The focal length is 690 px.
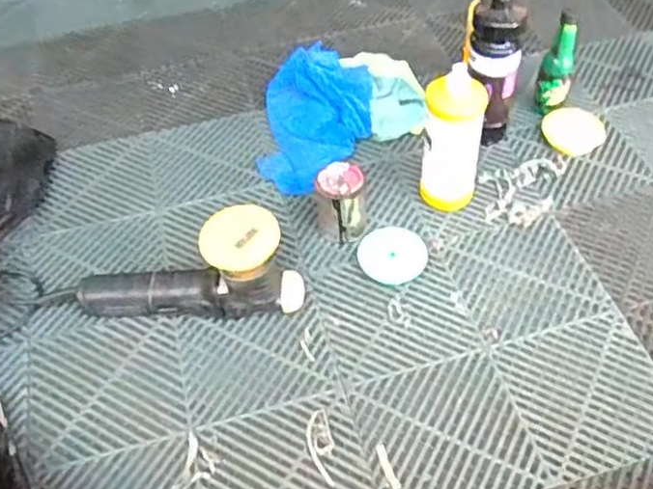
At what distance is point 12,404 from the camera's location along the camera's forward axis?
0.896 metres

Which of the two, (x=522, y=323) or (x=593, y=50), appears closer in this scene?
(x=522, y=323)

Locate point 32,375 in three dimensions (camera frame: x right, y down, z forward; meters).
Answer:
(-0.389, 0.174, 0.927)

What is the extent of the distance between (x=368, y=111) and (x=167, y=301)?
0.465 m

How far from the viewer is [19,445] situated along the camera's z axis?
85.8 cm

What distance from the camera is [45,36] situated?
1.433m

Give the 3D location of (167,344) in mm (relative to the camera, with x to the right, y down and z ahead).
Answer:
(-215, 136, 943)

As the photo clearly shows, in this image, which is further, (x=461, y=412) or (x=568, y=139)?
(x=568, y=139)

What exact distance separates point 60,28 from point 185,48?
0.906 feet

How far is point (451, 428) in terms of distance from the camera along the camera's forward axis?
0.837 meters

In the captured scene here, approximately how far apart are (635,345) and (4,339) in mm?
851

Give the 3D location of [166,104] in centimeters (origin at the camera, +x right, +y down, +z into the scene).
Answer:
(-29.4, -25.8, 127.4)

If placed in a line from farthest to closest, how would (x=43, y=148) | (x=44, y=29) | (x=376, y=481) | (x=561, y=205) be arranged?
1. (x=44, y=29)
2. (x=43, y=148)
3. (x=561, y=205)
4. (x=376, y=481)

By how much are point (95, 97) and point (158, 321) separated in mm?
558

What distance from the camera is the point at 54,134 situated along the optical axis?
4.047 feet

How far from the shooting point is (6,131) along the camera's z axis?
3.702 feet

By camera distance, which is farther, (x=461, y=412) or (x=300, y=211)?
(x=300, y=211)

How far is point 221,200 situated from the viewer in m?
1.121

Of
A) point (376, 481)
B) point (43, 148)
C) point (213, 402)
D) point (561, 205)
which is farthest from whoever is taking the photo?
point (43, 148)

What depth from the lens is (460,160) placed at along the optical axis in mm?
1007

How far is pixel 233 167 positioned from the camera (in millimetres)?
1159

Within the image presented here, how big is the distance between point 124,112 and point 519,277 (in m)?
0.768

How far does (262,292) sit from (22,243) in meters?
0.403
